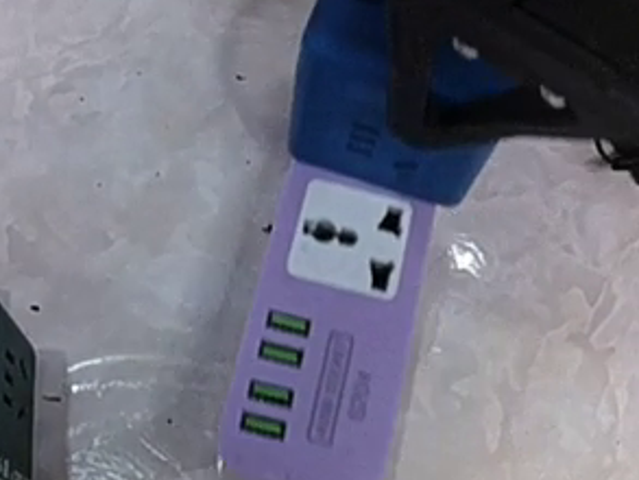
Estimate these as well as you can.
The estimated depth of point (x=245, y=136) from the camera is 0.286 meters.
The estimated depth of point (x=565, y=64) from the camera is 0.123 meters.
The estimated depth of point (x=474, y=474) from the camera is 0.240 meters.
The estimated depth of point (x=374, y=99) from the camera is 0.206 meters.
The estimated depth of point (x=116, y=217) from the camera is 0.267 meters.
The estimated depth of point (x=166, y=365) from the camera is 0.245 meters.
